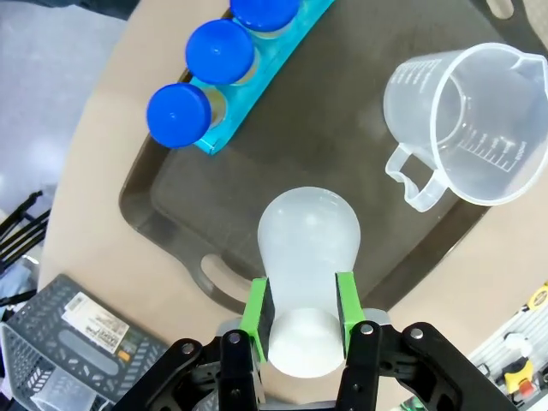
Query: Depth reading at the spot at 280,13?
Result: Approximately 12.8 cm
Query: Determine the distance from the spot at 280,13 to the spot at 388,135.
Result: Approximately 16.2 cm
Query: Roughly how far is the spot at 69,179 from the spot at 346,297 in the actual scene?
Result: Approximately 32.4 cm
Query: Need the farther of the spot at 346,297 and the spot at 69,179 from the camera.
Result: The spot at 69,179
